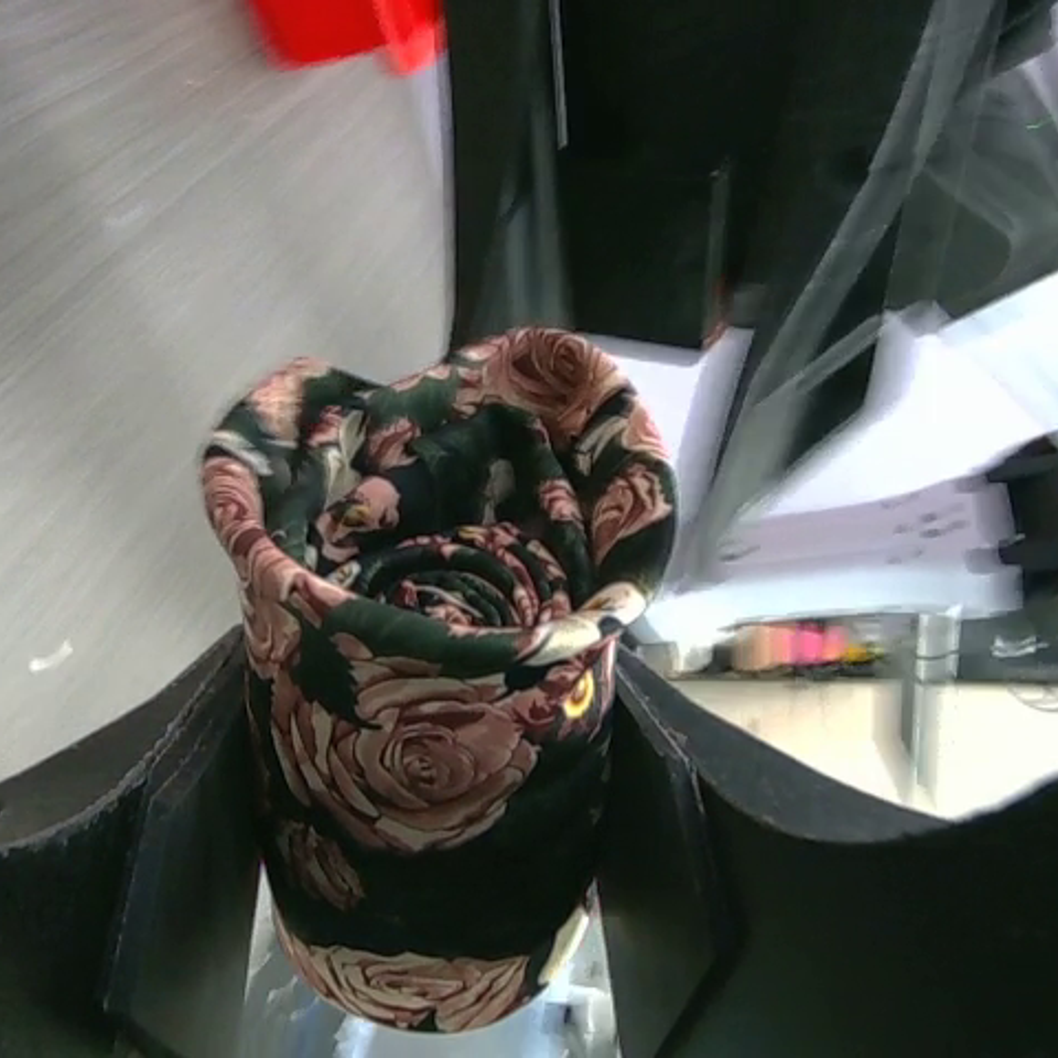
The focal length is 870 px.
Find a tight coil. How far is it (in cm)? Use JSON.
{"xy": [439, 706], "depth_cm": 9.0}
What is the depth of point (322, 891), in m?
0.110
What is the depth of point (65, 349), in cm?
31.0
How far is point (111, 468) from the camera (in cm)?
32.8
